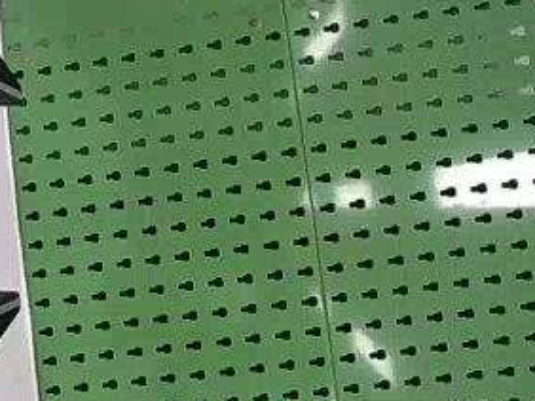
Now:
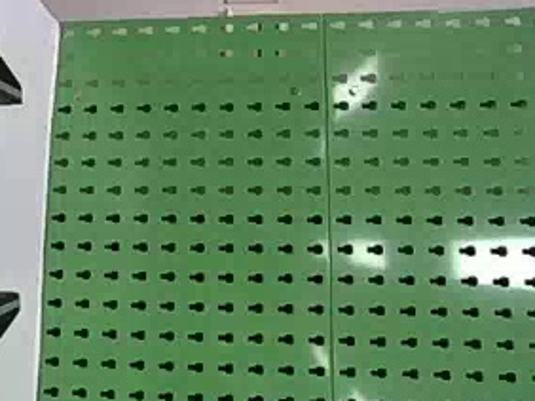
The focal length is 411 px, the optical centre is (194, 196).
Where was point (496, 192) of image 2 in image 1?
[466, 100]
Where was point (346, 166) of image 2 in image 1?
[314, 94]
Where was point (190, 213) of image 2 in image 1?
[163, 164]
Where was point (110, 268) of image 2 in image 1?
[90, 231]
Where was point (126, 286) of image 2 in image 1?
[108, 246]
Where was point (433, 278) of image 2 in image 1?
[413, 194]
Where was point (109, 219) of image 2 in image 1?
[80, 181]
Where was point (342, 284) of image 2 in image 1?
[324, 213]
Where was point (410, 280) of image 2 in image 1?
[391, 199]
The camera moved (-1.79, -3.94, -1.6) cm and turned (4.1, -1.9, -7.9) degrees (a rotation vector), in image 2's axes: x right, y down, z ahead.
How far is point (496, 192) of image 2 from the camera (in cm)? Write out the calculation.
Same point in image 1: (466, 100)
Lens distortion: small
Without the rotation = (466, 100) rotated by (-4.1, 1.9, 7.9) degrees = (492, 168)
Disparity in y = 168 - 192 = -24 px
Pixels from centre = 168 - 196 = -28 px
Depth = (focal length * move down - pixels from centre * move ahead) / disparity = (411 * (-3.94) - (-28) * (-1.6)) / (-24) = (-1619.34 - 44.8) / (-24) = -1664.14 / (-24) = 69.3 cm
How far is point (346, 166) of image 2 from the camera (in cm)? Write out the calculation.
Same point in image 1: (314, 94)
Lens distortion: small
Without the rotation = (314, 94) rotated by (-4.1, 1.9, 7.9) degrees = (338, 142)
Disparity in y = 142 - 166 = -24 px
Pixels from centre = 142 - 196 = -54 px
Depth = (focal length * move down - pixels from centre * move ahead) / disparity = (411 * (-3.94) - (-54) * (-1.6)) / (-24) = (-1619.34 - 86.4) / (-24) = -1705.74 / (-24) = 71.1 cm
